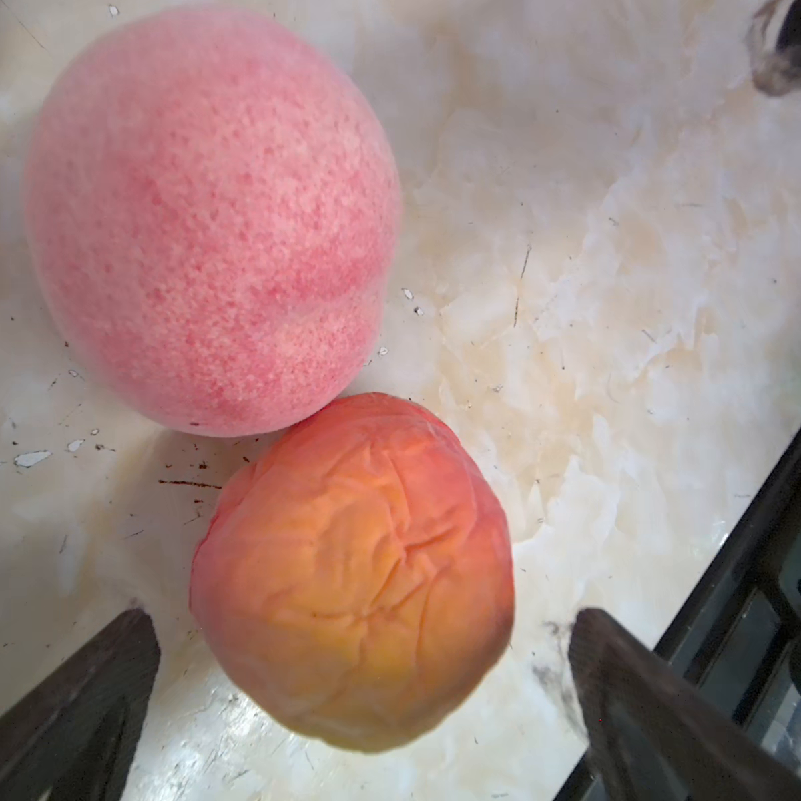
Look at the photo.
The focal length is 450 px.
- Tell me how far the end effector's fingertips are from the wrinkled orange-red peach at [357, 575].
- 2.4cm
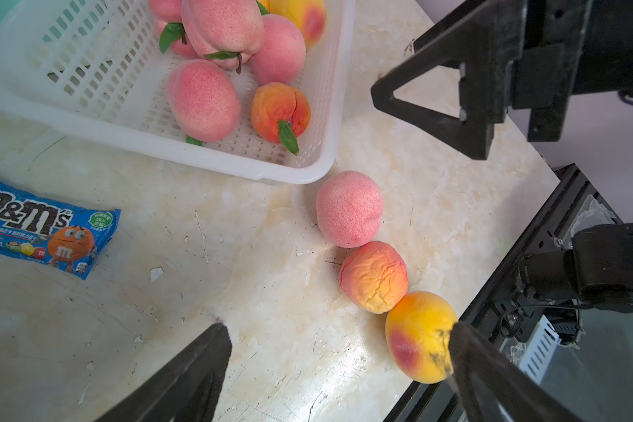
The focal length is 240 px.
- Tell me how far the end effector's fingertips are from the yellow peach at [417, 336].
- 17.3cm
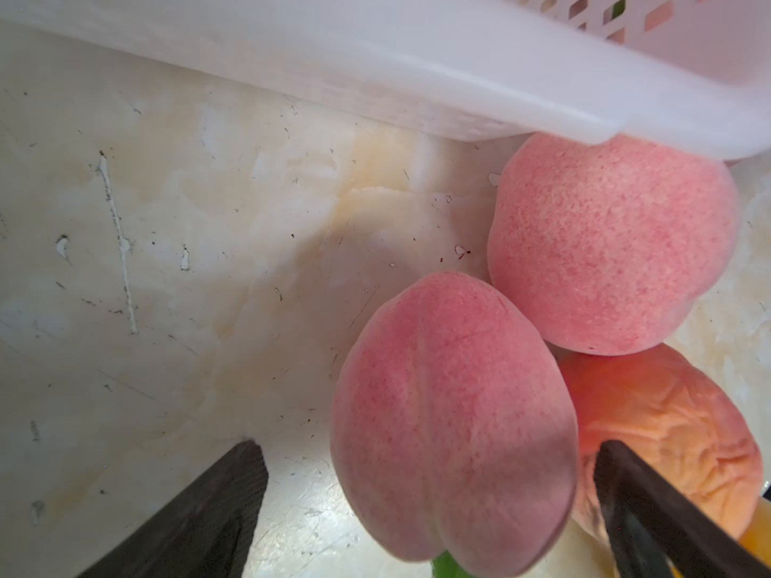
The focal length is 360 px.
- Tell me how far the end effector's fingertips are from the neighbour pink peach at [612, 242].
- 7.7cm
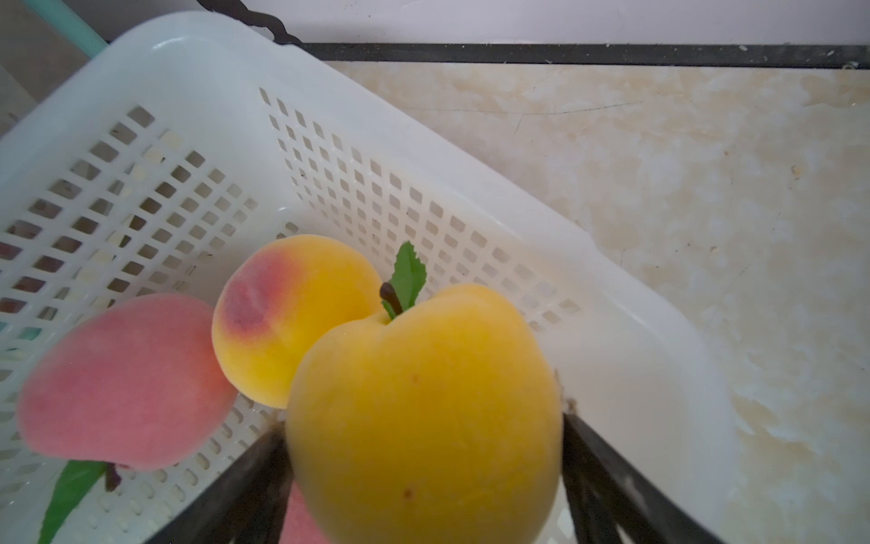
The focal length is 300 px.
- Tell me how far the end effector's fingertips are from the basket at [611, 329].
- 7.3cm
